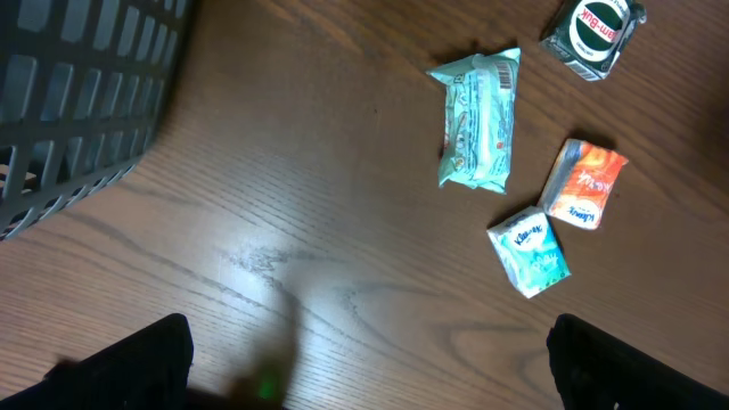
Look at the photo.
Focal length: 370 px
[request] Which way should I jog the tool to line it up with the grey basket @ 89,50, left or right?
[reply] From what I can see, left.
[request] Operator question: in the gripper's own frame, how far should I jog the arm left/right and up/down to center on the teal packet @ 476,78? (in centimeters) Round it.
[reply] The alignment correction needed for the teal packet @ 476,78 in the tool frame is 9 centimeters right and 3 centimeters up.
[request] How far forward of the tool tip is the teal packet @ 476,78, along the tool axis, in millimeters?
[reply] Around 245 millimeters forward.
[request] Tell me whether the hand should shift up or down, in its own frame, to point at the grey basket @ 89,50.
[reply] For pointing at the grey basket @ 89,50, the required vertical shift in gripper coordinates is up.
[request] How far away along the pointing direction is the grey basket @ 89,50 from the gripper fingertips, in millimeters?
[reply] Looks like 112 millimeters.
